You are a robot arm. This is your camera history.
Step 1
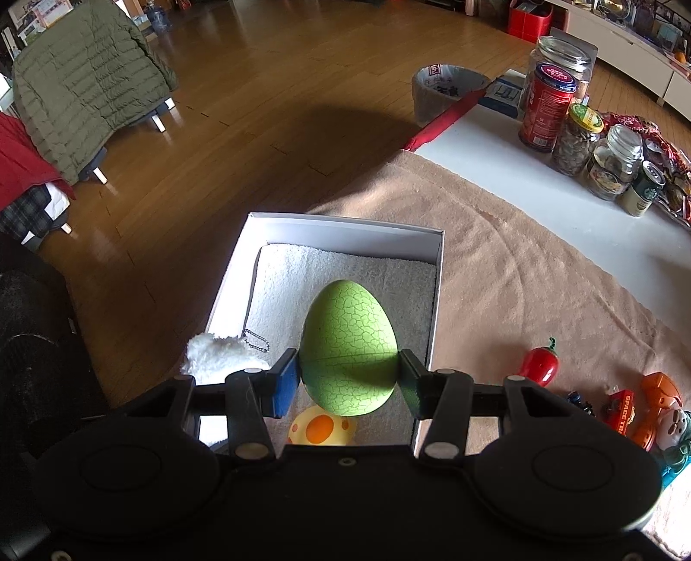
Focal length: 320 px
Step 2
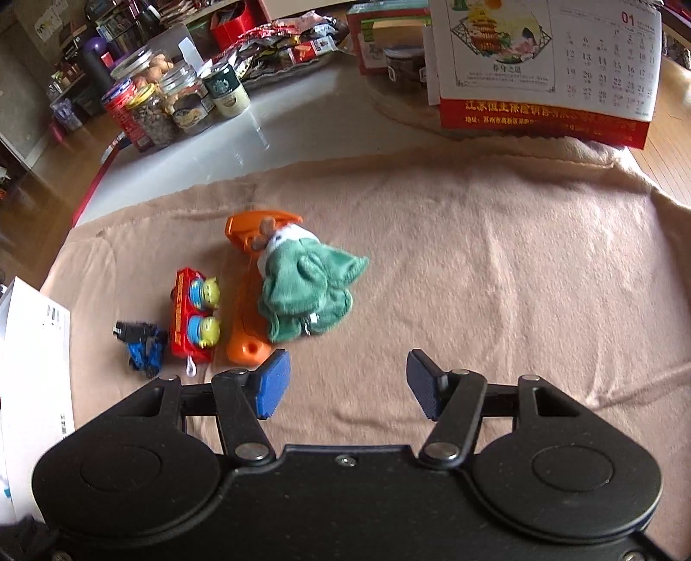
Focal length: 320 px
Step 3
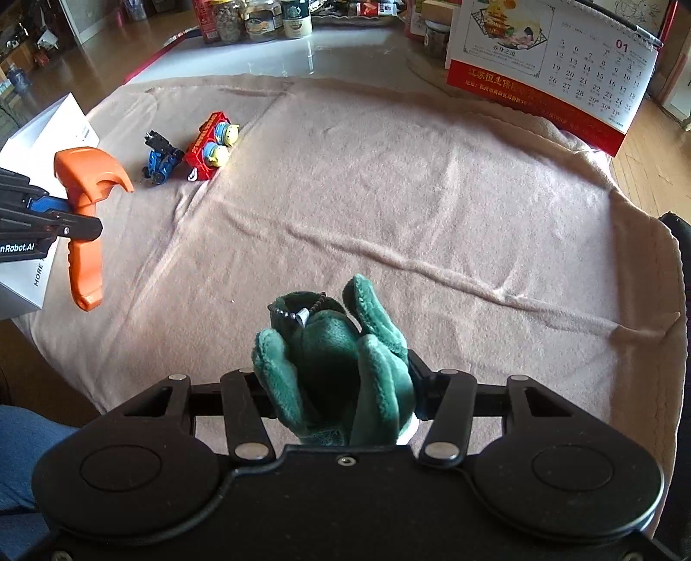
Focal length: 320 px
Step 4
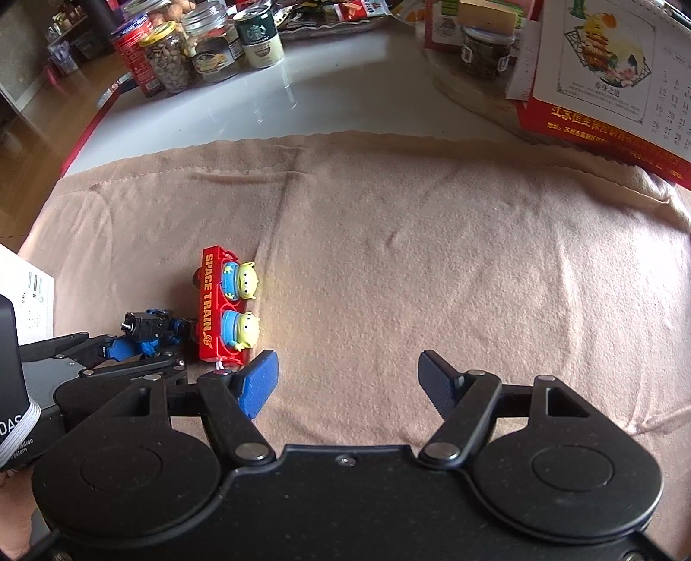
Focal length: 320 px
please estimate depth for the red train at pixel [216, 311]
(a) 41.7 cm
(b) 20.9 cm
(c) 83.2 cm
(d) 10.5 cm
(b)
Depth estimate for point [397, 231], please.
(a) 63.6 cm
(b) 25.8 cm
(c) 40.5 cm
(b)
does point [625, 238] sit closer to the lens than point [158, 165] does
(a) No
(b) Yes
(b)
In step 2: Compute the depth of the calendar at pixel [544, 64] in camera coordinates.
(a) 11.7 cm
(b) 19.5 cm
(b)
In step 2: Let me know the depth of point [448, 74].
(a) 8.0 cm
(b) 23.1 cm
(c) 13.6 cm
(b)
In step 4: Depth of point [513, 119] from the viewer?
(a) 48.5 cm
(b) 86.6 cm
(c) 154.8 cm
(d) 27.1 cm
(d)
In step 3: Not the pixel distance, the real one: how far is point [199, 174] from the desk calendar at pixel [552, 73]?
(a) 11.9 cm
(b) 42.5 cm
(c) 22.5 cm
(b)
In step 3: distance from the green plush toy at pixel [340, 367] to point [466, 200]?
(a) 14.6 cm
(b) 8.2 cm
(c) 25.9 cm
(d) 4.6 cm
(c)
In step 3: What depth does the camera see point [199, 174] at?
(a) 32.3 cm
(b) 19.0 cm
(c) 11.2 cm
(a)
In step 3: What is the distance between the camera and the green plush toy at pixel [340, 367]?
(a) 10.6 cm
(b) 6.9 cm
(a)
